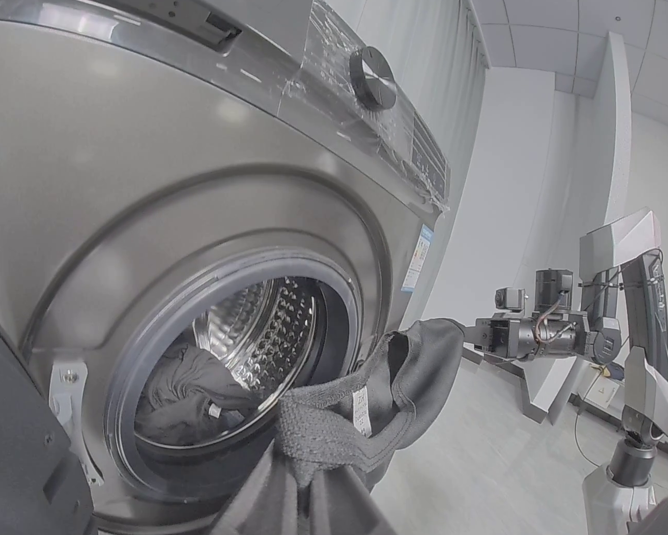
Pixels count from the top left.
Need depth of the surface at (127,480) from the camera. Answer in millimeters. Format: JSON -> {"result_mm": 149}
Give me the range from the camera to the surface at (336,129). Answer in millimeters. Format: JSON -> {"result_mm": 215}
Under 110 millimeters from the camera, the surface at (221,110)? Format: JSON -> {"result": false}
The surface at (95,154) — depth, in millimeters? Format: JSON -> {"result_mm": 97}
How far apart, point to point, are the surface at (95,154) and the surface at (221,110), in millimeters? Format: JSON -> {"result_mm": 76}
